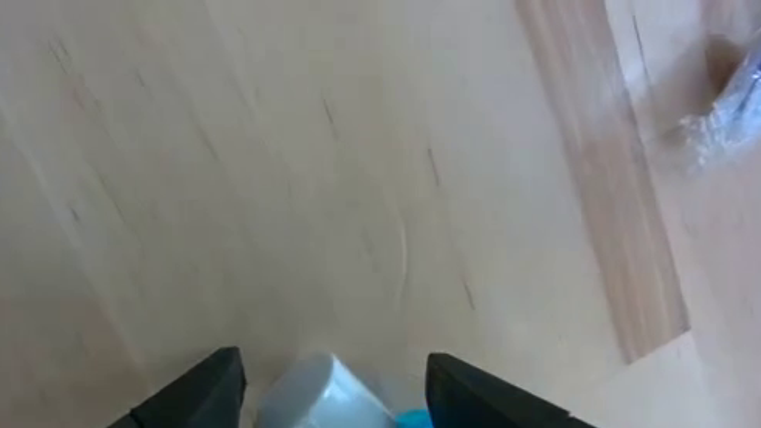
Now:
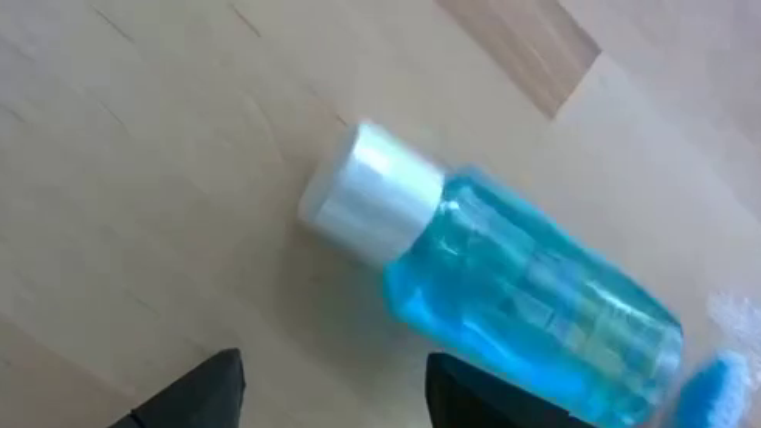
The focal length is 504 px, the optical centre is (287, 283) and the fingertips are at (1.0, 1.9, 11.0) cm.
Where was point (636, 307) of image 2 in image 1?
out of view
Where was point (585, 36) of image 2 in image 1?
[683, 308]
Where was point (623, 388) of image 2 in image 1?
out of view
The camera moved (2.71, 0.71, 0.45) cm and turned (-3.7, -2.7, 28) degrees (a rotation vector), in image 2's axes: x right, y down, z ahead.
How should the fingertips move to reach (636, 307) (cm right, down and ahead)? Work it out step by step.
In image 1: out of view, so can't triangulate
Depth by eye ≈ 10.3 cm
Right of the camera = (x - centre x) * depth / focal length = (636 - 287) * 10.3 / 504 = 7.1 cm
Down from the camera = (y - centre y) * depth / focal length = (307 - 283) * 10.3 / 504 = 0.5 cm
From the fingertips = (right, down, depth) - fingertips = (7.1, 0.5, 10.3) - (1.0, 1.9, 11.0) = (6.1, -1.4, -0.7) cm
Between the fingers? no
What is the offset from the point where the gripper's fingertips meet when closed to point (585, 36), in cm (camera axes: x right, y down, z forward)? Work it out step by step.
In image 1: (683, 308)
Lens distortion: small
With the camera's turn undone = (683, 308) rotated by (3.7, 2.7, -28) degrees = (682, 73)
Shift in x = 682 - 585 = 97 px
Pixels from centre = 682 - 287 = 395 px
Depth = (focal length * move right - pixels from centre * move ahead) / shift = (504 * 2.71 - 395 * 0.45) / 97 = (1365.84 - 177.75) / 97 = 1188.09 / 97 = 12.2 cm
Right of the camera = (x - centre x) * depth / focal length = (585 - 287) * 12.2 / 504 = 7.2 cm
Down from the camera = (y - centre y) * depth / focal length = (36 - 283) * 12.2 / 504 = -6.0 cm
From the fingertips = (right, down, depth) - fingertips = (7.2, -6.0, 12.2) - (1.0, 1.9, 11.0) = (6.2, -7.9, 1.2) cm
Between the fingers? no
